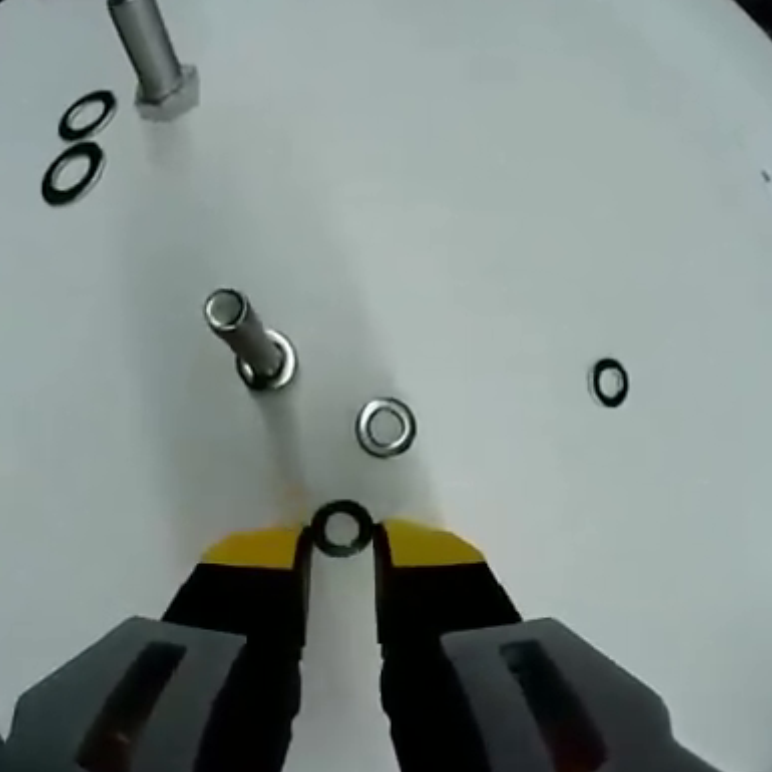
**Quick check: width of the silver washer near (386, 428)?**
about 2.0 centimetres

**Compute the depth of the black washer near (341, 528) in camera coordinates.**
about 12.7 centimetres

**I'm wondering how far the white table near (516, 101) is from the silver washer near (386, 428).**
about 16.8 centimetres

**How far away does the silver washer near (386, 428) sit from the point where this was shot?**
about 13.5 centimetres

